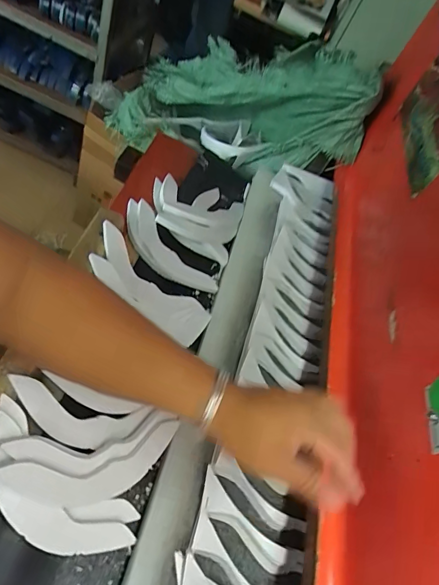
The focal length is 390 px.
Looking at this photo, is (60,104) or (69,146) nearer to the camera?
(60,104)

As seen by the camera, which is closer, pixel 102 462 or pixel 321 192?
pixel 102 462

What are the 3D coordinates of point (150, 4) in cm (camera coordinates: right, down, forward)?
(-29.1, -120.7, 164.3)

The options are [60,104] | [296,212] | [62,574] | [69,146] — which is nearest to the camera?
[62,574]

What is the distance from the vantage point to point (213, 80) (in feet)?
2.728

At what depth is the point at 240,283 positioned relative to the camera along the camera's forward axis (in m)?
0.642

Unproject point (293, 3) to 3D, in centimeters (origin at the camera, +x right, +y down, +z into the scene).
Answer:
(23.0, -89.6, 121.5)

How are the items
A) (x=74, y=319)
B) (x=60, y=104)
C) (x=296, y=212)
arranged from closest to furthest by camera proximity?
(x=74, y=319) → (x=296, y=212) → (x=60, y=104)

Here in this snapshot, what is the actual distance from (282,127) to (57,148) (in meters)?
1.240

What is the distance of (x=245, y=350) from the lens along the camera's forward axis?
55.5 centimetres

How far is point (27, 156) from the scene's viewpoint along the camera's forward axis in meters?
1.787

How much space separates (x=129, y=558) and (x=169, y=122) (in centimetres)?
77.4

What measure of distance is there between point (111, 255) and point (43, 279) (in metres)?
0.238

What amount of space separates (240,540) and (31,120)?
1791mm

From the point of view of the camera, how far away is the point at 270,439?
1.018 feet

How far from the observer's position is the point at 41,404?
418 mm

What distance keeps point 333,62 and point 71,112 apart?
1203 millimetres

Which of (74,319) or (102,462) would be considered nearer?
(74,319)

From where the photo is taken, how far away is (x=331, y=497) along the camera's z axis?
0.983 ft

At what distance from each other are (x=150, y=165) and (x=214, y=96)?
0.225 meters

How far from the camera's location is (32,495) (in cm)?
37.0

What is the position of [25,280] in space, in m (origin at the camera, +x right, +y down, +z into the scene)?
(-0.162, -0.010, 0.327)

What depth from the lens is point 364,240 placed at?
2.551 feet
